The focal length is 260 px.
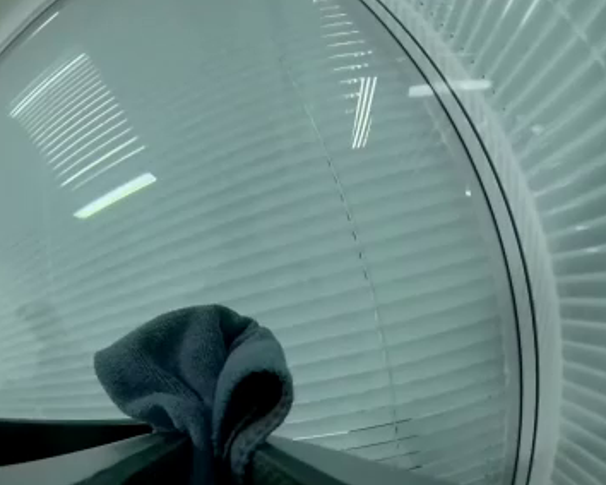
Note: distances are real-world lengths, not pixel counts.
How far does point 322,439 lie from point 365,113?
1.300 ft

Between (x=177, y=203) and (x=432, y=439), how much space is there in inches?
17.12

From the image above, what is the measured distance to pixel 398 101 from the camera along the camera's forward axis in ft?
1.113

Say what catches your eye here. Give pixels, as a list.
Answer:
- cloth [197, 384]

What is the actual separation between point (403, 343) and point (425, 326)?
0.031 metres

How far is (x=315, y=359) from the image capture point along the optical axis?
279 millimetres

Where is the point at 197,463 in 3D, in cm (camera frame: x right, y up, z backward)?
(-3.6, -8.6, -7.2)

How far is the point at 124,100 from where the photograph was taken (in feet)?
1.181

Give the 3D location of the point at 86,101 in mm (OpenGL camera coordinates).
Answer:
(-376, 299, -368)

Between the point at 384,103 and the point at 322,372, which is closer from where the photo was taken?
the point at 322,372

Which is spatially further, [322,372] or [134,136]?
[134,136]

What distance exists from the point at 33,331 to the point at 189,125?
45.4cm

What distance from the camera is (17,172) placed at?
13.68 inches

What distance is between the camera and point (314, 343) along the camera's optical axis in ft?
0.927

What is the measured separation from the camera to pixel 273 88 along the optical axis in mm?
348

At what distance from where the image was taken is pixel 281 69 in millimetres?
355

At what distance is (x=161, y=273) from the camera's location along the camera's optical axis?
29.8cm
